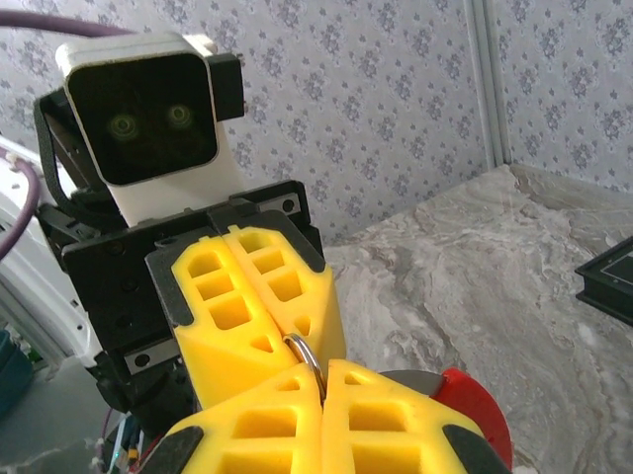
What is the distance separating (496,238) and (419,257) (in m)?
0.124

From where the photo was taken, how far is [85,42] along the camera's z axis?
12.2 centimetres

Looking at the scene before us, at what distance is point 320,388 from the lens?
3.06 inches

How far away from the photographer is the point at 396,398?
7.2cm

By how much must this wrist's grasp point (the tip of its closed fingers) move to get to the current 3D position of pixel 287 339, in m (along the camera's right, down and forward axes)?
(-0.009, -0.009, 0.006)

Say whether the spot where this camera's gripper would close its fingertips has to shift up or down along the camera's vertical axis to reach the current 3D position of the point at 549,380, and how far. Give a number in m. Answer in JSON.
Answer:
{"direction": "down", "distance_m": 0.111}

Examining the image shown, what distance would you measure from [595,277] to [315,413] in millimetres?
480

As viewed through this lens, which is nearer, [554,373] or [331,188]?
[554,373]

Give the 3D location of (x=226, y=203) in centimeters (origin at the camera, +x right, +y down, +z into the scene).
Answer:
(-3.7, -1.4, 15.9)

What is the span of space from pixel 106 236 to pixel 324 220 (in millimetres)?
695

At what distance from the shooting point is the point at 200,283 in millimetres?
117

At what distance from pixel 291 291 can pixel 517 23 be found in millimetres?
793

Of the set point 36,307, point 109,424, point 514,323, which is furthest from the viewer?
point 109,424

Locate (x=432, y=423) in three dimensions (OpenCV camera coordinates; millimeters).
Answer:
(19, 31, 64)

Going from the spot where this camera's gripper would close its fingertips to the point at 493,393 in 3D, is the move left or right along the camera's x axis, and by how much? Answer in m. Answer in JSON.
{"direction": "right", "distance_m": 0.181}

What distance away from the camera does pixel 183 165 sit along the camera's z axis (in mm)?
147

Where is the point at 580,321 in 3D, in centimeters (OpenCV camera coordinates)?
(30.0, 9.6, 43.7)

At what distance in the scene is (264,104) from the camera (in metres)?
0.708

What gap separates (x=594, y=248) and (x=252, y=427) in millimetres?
603

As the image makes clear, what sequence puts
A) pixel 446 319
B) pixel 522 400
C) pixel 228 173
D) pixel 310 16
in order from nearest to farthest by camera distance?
pixel 228 173 < pixel 522 400 < pixel 446 319 < pixel 310 16

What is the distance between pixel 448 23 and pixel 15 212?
777 mm

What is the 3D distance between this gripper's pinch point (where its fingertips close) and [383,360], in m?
0.419

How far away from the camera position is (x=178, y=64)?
124 mm

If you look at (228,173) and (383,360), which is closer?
(228,173)

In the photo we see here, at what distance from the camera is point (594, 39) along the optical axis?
577mm

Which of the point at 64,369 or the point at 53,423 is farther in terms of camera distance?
the point at 64,369

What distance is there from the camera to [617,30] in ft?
1.787
